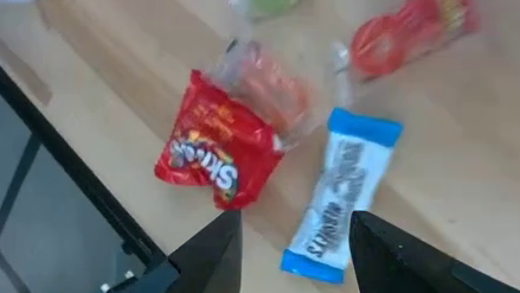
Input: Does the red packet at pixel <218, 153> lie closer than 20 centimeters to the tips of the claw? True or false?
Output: true
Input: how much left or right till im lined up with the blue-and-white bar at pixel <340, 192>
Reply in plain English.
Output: Compared with the fingertips, the blue-and-white bar at pixel <340, 192> sits off to the side by 23 millimeters to the right.
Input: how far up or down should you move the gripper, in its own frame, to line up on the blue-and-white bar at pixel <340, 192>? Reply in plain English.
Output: The gripper's vertical error to the blue-and-white bar at pixel <340, 192>, expressed in its own frame, is 21 millimeters down.
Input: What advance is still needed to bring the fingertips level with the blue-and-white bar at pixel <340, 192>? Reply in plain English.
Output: The fingertips would draw level with the blue-and-white bar at pixel <340, 192> after a forward move of 72 millimeters.
